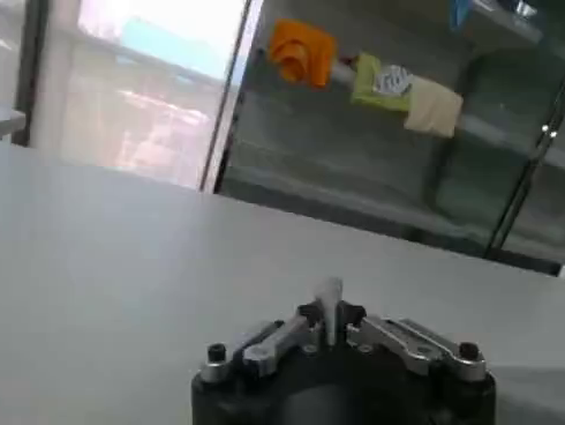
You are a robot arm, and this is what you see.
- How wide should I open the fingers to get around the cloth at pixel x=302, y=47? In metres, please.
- 0.17 m
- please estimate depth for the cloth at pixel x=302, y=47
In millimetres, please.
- 1019 mm
